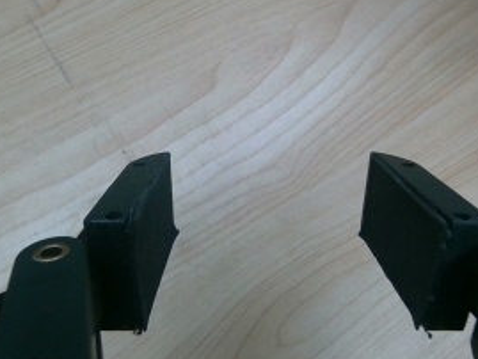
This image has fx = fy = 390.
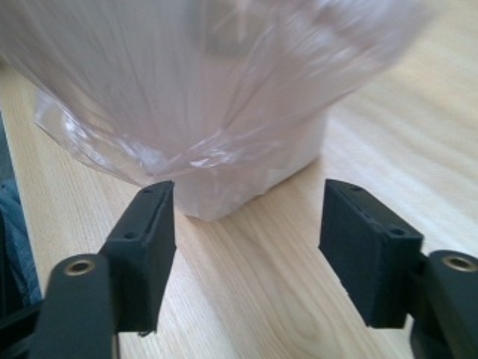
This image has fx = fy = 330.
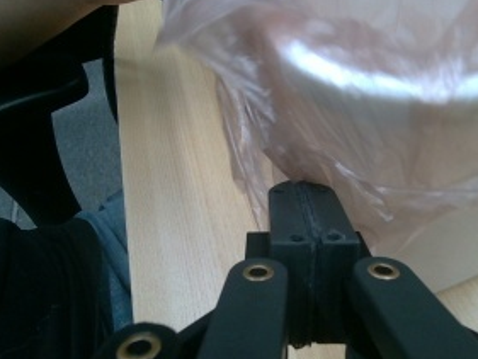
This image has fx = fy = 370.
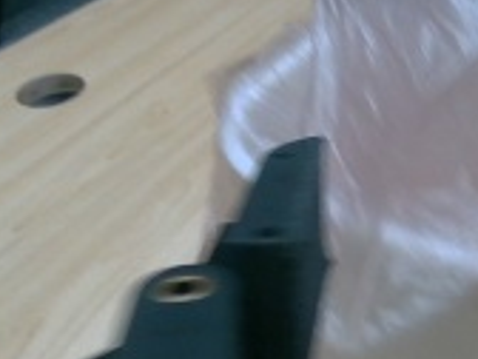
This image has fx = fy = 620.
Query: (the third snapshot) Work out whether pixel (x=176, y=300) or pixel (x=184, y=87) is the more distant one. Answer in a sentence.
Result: Pixel (x=184, y=87) is further.
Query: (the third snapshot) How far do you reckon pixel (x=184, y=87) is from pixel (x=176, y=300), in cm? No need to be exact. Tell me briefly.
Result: About 20 centimeters, straight-line.
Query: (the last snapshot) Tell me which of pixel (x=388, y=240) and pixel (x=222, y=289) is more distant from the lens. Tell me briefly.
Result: Pixel (x=388, y=240), I'd say.
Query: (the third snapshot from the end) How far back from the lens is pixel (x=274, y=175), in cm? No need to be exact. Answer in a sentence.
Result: It's about 19 centimeters away.
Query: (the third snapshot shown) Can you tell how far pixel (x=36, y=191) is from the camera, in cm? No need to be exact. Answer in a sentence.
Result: I'd estimate 43 centimeters.
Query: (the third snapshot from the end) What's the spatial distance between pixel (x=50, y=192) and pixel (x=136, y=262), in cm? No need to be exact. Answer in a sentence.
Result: That's roughly 19 centimeters.
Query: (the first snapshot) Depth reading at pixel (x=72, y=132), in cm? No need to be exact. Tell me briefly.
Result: Looks like 19 centimeters.
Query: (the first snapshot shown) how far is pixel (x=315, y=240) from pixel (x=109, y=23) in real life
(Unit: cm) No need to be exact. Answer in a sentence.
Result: It comes to 17 centimeters.
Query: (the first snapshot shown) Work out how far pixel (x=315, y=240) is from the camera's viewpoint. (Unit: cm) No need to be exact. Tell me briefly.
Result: About 17 centimeters from the camera.
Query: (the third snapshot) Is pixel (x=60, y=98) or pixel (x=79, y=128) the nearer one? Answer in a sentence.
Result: It looks like pixel (x=60, y=98) is nearer.
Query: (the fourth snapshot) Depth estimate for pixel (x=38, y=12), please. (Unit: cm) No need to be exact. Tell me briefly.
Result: 209 centimeters from the camera.
